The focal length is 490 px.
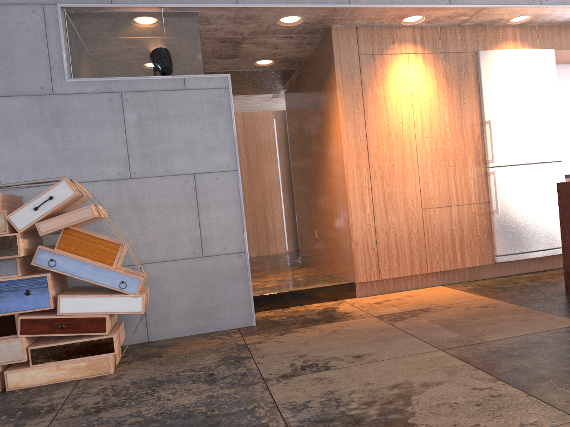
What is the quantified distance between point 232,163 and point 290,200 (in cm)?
516

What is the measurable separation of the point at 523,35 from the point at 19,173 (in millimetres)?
5133

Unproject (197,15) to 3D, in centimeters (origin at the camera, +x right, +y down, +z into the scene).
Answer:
(-92, -178, 419)

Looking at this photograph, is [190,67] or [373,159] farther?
[373,159]

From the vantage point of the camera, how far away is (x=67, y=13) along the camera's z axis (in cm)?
394

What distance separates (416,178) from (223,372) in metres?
2.99

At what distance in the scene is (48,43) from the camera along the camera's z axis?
3814mm

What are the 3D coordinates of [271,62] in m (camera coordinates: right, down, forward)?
(-0.40, -1.91, 5.82)

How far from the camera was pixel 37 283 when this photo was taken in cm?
313

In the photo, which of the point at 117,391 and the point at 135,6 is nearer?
the point at 117,391

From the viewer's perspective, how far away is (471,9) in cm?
477

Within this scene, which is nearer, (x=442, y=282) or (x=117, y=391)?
(x=117, y=391)

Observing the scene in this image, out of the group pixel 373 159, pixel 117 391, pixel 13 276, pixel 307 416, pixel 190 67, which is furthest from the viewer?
pixel 373 159

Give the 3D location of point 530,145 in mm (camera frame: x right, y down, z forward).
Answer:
(2429, -856, 5342)

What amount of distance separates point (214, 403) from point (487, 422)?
4.32 feet

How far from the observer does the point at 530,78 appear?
534 centimetres

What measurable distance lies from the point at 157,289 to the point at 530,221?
393cm

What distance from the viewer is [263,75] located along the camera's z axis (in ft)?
20.6

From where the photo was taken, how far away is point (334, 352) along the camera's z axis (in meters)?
3.21

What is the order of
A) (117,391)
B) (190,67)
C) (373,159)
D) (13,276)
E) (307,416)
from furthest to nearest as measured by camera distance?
(373,159)
(190,67)
(13,276)
(117,391)
(307,416)

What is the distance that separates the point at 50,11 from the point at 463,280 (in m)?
4.55

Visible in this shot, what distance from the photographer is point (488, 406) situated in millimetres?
2181

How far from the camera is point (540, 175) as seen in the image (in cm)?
538
